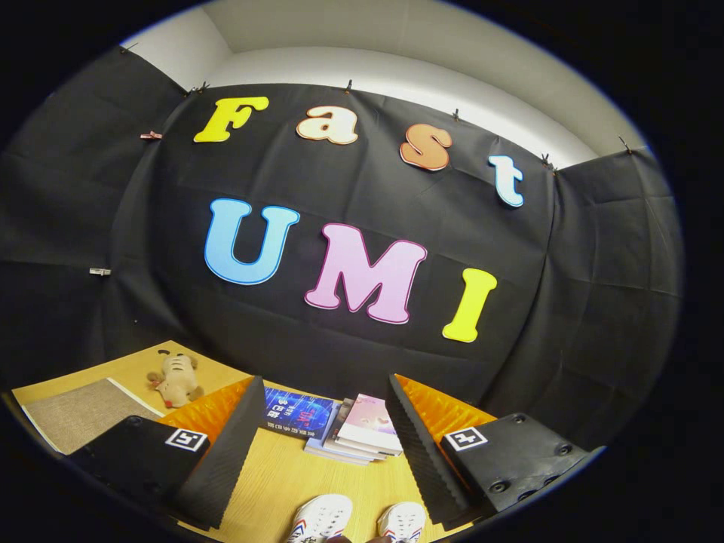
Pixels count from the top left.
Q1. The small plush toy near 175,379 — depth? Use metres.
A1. 0.447m

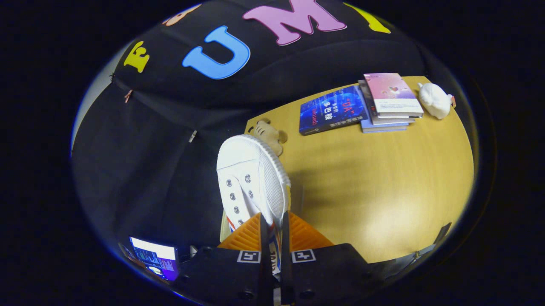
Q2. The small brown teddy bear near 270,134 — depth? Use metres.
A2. 0.592m

